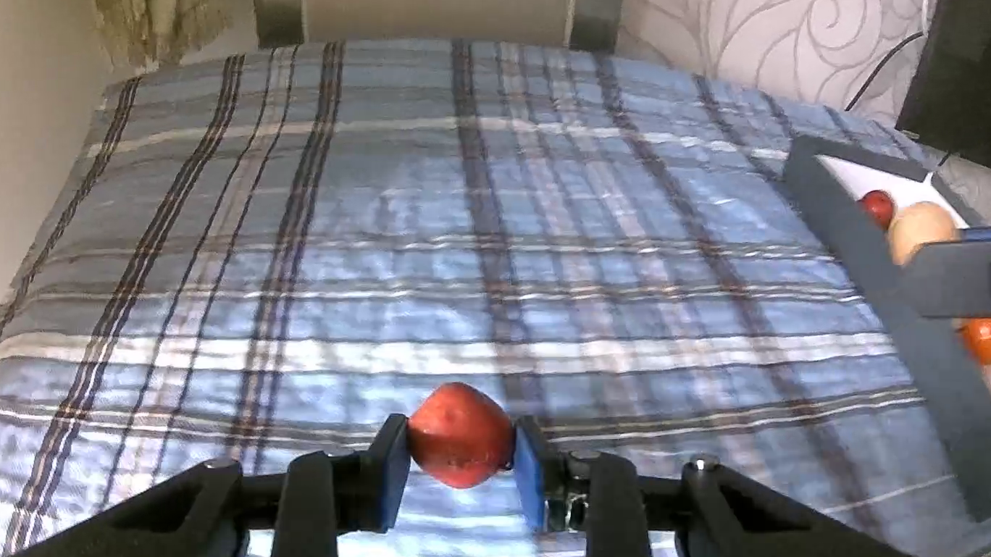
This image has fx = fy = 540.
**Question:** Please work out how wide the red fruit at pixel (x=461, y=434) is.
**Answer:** ~0.027m

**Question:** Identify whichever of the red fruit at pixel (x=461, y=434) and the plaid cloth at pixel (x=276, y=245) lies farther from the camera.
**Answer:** The plaid cloth

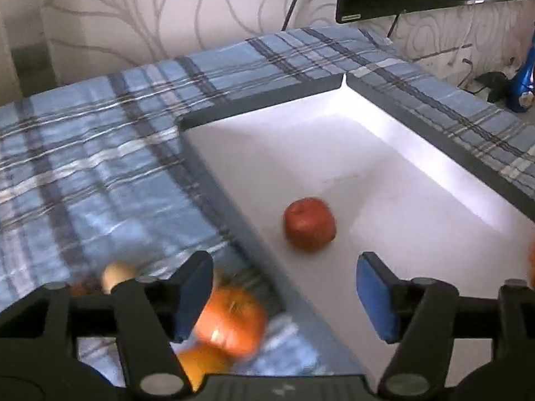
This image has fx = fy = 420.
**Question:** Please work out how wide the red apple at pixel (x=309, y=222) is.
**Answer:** ~0.032m

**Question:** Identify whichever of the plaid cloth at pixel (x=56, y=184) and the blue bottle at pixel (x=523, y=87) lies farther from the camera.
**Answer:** The blue bottle

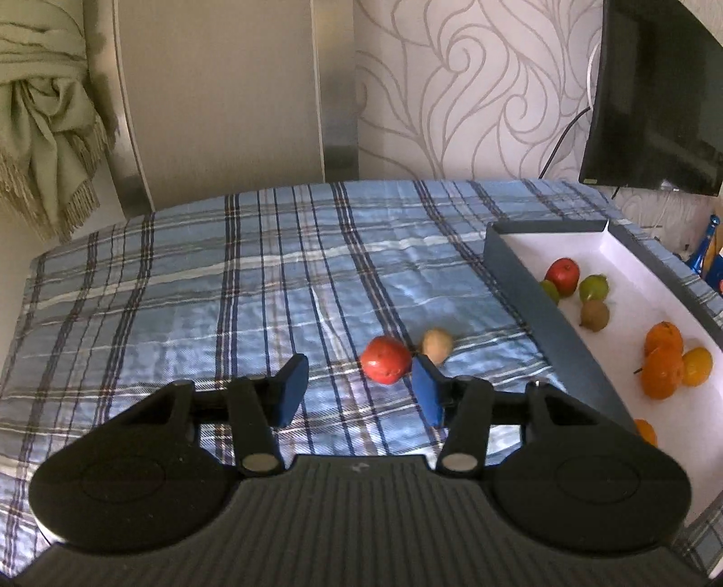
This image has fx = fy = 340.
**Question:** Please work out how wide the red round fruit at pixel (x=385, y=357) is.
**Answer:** ~0.030m

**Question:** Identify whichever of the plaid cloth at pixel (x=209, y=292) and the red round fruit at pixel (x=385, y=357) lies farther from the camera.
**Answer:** The plaid cloth

